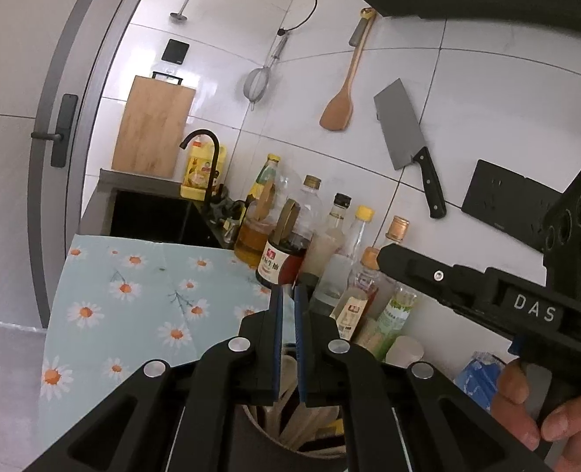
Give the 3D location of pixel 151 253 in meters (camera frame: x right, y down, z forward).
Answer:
(-0.308, 0.040, 0.544)

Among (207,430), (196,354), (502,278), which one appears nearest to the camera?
(207,430)

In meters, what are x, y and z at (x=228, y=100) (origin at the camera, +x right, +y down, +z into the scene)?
(-0.252, -0.545, 0.972)

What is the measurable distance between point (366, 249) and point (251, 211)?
347mm

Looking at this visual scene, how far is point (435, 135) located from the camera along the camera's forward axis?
0.41 meters

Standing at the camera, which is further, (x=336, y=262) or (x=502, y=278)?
(x=336, y=262)

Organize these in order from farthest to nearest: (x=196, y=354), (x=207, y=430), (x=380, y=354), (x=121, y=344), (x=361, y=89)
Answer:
(x=361, y=89), (x=380, y=354), (x=196, y=354), (x=121, y=344), (x=207, y=430)

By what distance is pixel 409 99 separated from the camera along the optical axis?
43.1 cm

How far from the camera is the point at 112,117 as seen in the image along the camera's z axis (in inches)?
30.07

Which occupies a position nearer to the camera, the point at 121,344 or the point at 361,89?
the point at 121,344

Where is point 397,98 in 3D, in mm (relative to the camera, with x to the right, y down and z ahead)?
(211, -269, 453)

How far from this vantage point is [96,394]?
0.21 meters

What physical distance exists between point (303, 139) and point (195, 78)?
0.54 metres

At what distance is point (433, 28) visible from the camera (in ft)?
1.25

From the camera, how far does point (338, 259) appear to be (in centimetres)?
49.1

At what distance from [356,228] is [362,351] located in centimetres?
40.9

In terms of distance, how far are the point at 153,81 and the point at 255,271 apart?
776 mm

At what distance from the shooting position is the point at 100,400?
7.97 inches

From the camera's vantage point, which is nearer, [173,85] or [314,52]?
[314,52]

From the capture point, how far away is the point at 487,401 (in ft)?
0.79

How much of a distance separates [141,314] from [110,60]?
0.91 meters

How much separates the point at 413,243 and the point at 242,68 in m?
0.94

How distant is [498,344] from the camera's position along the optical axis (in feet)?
0.95
